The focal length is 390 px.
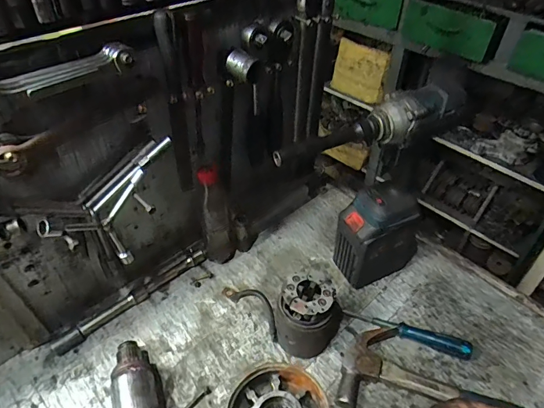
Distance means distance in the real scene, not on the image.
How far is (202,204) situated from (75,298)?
0.232 m

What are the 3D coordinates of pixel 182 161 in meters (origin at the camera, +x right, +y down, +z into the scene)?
(-0.133, -0.064, 0.592)

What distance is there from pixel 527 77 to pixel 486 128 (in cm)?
22.3

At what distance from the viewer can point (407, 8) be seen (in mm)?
1335

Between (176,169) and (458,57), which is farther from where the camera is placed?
(458,57)

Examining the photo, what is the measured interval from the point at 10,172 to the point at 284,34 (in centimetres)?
39.7

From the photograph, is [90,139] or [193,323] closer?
[90,139]

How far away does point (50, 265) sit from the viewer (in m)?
0.544

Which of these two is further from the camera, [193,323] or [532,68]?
[532,68]

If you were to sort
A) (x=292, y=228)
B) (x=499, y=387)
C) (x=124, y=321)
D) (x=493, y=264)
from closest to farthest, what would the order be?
(x=499, y=387), (x=124, y=321), (x=292, y=228), (x=493, y=264)

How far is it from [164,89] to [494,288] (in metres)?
0.622

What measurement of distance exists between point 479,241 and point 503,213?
159 millimetres

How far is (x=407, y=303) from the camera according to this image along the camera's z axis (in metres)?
0.650

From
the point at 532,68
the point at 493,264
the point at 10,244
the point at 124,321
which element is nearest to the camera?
the point at 10,244

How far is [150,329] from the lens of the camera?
61.5 centimetres

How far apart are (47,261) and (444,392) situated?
557 millimetres

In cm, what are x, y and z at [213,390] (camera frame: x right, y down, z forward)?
(-8.0, 25.6, 54.8)

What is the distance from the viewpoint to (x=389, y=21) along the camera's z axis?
4.570 feet

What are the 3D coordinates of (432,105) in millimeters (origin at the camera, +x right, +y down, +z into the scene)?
(599, -367, 1437)

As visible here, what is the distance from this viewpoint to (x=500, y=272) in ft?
4.868

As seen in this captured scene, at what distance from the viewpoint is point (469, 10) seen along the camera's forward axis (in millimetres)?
1161

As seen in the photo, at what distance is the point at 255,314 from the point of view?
632 mm

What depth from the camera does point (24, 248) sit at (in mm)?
504
